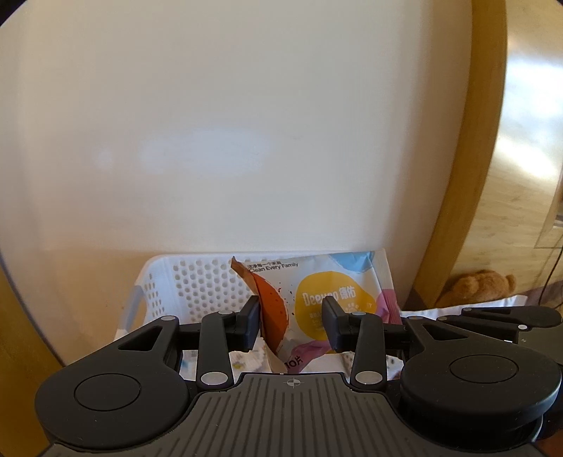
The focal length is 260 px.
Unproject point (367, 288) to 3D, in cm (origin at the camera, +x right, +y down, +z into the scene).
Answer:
(6.4, 3.4, 19.0)

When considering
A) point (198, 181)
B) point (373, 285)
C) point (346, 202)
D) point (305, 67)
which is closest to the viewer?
point (373, 285)

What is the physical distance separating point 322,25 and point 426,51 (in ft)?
0.45

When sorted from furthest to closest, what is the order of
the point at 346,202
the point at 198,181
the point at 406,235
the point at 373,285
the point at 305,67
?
the point at 406,235 > the point at 346,202 > the point at 198,181 > the point at 305,67 > the point at 373,285

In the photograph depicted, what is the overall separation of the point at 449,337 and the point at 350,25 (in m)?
0.31

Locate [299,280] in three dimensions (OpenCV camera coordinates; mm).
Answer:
(11, 24, 172)

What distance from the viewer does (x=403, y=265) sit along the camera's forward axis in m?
0.40

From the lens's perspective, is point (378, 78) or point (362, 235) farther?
point (362, 235)

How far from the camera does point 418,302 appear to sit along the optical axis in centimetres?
43.3

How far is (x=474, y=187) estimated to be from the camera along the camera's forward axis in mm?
282

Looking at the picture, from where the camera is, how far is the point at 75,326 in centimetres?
37.9

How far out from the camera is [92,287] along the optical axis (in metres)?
0.34

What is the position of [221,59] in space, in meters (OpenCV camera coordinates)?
(-0.064, -0.192, 0.223)

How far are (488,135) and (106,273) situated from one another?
576 mm

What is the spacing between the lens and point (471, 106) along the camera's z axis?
26.5 cm

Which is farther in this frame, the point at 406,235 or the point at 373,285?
the point at 406,235

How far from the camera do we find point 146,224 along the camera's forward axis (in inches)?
12.15

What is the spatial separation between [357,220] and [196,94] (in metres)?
0.25

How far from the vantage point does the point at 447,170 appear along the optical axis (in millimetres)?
319

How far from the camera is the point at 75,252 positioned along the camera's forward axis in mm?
309

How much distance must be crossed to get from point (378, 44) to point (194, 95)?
8.49 inches

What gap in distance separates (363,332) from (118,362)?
0.08 meters

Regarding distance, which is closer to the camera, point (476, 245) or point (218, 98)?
point (218, 98)
